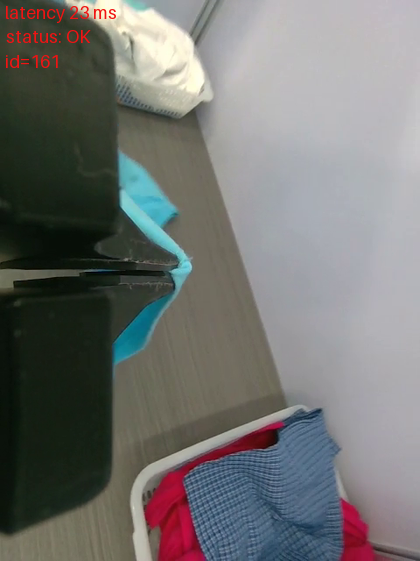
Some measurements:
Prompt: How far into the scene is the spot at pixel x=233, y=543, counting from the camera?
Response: 423 millimetres.

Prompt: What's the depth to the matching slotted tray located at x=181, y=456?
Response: 451 millimetres.

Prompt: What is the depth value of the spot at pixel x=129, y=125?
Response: 787 millimetres.

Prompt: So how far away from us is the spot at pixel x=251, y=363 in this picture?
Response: 700 millimetres.

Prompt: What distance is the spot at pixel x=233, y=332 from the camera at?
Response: 707 millimetres.

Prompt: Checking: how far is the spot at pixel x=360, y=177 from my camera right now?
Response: 563 millimetres.

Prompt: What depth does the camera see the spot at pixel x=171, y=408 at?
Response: 576 millimetres.

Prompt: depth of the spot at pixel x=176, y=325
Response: 643 millimetres.

